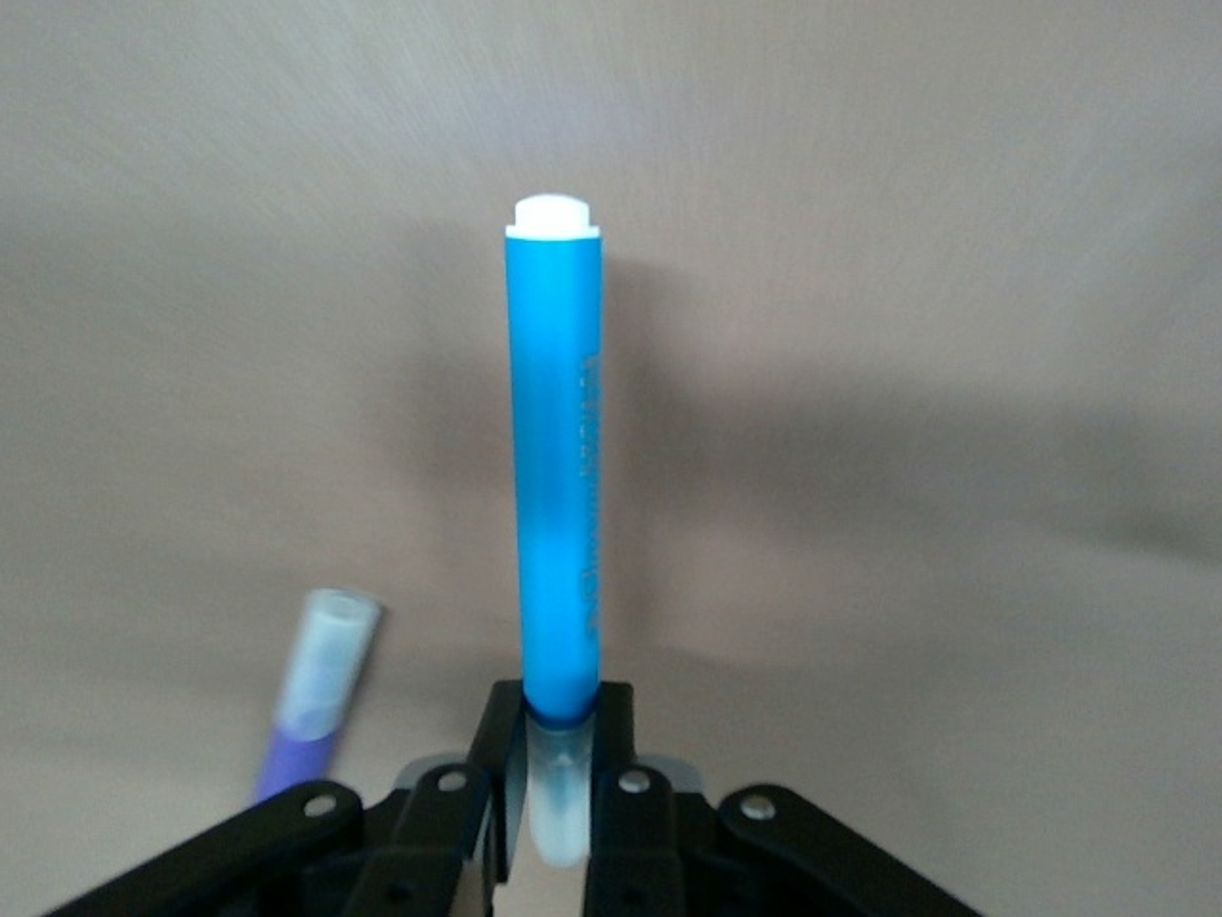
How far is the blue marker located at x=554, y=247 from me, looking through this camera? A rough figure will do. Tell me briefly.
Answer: The blue marker located at x=554, y=247 has a depth from the camera of 114 millimetres.
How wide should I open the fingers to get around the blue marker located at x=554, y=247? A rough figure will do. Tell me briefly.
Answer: Measured across, the blue marker located at x=554, y=247 comes to 15 millimetres.
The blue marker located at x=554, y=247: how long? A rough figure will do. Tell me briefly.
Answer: The object referred to as the blue marker located at x=554, y=247 is roughly 99 millimetres long.
